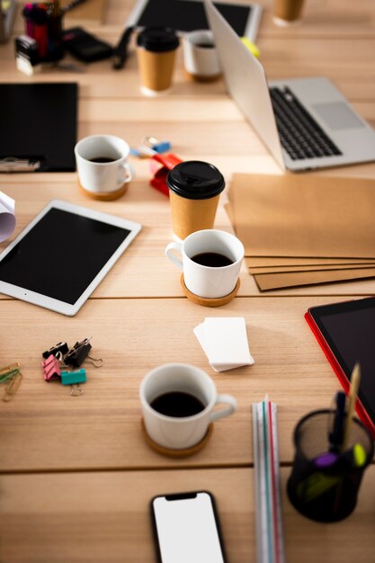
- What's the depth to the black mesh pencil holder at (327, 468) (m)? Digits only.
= 1.101
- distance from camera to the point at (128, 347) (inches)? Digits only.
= 52.5
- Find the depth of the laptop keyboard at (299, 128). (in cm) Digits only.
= 174.1
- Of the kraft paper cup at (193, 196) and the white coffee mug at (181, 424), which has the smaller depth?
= white coffee mug
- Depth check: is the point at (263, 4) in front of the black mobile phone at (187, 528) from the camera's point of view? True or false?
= false
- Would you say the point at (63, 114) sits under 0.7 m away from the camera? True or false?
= false
